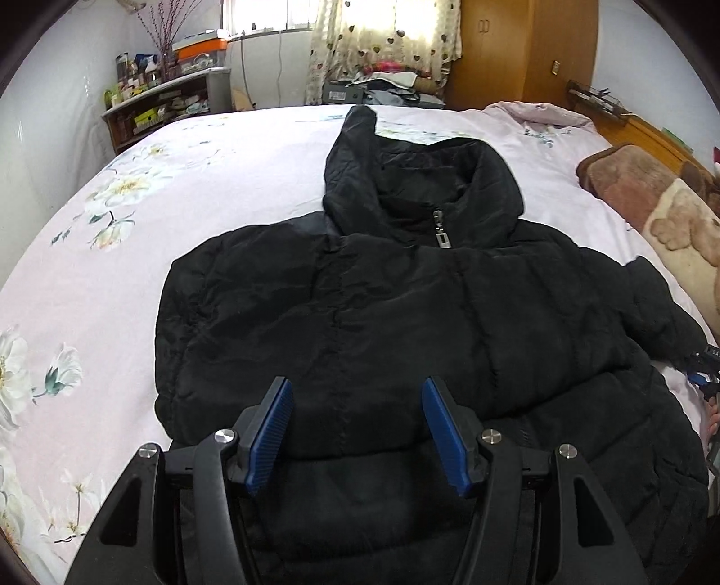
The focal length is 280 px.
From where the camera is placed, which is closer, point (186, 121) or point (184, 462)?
point (184, 462)

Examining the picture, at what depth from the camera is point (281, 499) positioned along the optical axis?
4.38 inches

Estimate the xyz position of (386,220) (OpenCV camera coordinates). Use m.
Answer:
(0.031, -0.088, 0.263)

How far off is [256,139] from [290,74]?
4.476 feet

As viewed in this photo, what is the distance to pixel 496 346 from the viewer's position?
0.527ft

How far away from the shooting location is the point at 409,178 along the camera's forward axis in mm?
310

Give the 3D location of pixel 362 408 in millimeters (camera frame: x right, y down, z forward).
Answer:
(4, 52, 138)

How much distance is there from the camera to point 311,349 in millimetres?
155

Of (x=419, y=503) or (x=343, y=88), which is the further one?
(x=343, y=88)

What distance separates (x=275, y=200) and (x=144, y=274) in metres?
0.188

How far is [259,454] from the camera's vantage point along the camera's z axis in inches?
2.84

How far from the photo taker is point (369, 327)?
0.164m

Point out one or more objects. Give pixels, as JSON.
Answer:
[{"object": "curtained window", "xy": [386, 40]}]

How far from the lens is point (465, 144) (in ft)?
1.078

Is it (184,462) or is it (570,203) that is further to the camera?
(570,203)

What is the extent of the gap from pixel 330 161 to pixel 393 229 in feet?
0.414

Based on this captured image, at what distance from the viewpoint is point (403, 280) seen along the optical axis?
0.187 metres

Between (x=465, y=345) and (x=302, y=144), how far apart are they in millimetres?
509
